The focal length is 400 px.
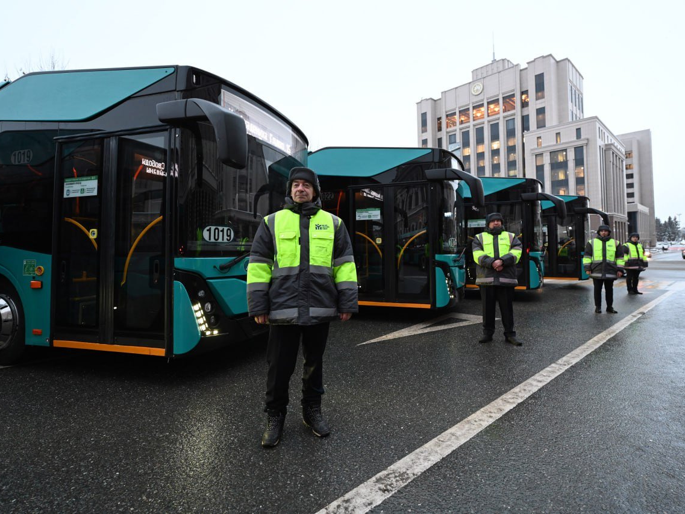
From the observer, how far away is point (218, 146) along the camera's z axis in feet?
10.7

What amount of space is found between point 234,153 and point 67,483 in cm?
250

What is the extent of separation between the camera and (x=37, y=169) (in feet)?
13.6

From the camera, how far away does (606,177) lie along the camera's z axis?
221 ft

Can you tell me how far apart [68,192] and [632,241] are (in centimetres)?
1449

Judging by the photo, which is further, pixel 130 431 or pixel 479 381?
pixel 479 381

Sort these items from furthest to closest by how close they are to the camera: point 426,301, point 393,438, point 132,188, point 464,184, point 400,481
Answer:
point 464,184, point 426,301, point 132,188, point 393,438, point 400,481

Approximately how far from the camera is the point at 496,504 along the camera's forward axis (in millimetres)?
2092

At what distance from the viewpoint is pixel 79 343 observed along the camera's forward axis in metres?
3.92

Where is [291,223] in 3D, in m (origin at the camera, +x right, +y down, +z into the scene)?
(-0.36, -0.23, 2.78)

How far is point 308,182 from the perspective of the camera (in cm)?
288

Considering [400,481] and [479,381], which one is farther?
[479,381]

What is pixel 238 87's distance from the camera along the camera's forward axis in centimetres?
419

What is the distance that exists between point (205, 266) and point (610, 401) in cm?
382

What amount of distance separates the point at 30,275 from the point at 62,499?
113 inches

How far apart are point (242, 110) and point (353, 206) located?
12.7 feet

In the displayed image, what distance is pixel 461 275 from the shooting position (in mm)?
7870

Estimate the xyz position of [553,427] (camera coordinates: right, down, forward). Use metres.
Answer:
(1.55, 1.26, 2.99)

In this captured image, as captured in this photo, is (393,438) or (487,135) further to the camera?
(487,135)

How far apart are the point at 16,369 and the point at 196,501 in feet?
12.0

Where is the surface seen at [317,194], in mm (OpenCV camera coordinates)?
(-185, -461, 2959)

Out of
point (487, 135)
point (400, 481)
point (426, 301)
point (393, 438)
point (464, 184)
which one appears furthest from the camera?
point (487, 135)

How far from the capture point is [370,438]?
2.82 m
